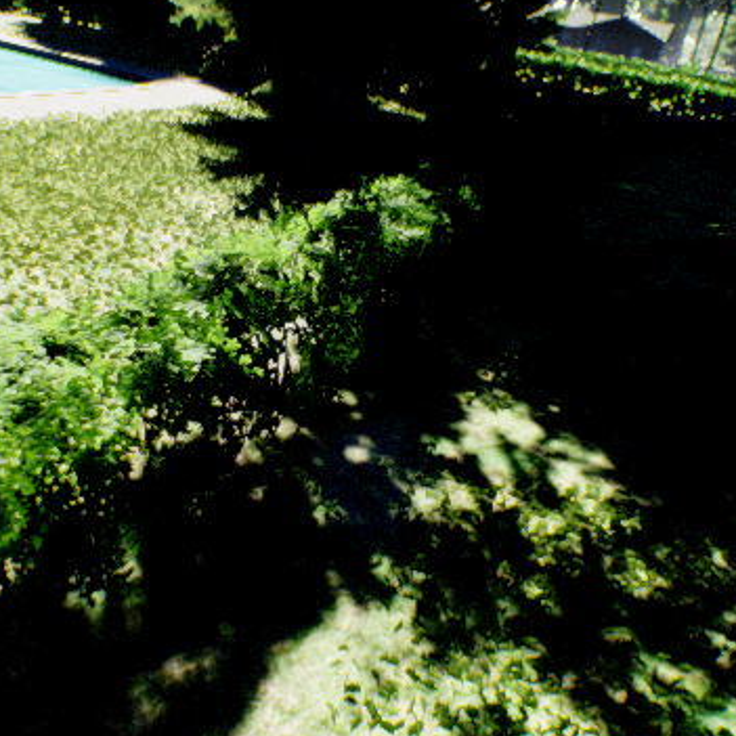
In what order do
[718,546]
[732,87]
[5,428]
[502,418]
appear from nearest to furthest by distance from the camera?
[5,428] < [718,546] < [502,418] < [732,87]

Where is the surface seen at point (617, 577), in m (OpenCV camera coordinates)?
(1.91, 1.62, 5.68)

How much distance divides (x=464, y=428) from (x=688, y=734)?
352 cm

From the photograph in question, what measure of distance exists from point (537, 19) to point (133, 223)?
71.7 meters

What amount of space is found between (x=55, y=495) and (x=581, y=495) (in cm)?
476

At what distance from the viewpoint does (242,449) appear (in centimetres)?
630

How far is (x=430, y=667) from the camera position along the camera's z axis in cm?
453

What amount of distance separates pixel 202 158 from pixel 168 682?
13099mm

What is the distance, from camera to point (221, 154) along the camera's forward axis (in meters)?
15.9

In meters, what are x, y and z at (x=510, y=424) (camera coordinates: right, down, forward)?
(1.50, 0.58, 7.58)

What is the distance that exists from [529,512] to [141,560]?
10.9 feet

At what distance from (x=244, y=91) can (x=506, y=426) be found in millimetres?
22264

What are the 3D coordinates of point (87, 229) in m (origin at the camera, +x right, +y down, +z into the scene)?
(-4.50, -2.23, 10.13)

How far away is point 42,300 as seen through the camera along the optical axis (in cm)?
780

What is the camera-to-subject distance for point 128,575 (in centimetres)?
432

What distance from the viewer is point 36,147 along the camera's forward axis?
44.3 feet

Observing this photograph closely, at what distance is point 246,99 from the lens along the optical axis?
23.6 m

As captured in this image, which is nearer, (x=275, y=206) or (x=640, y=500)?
(x=640, y=500)

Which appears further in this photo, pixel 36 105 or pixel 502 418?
pixel 36 105

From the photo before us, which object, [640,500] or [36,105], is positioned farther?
[36,105]

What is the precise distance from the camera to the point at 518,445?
723 cm

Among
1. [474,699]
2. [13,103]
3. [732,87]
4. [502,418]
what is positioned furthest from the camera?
[732,87]

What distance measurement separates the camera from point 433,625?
16.1ft
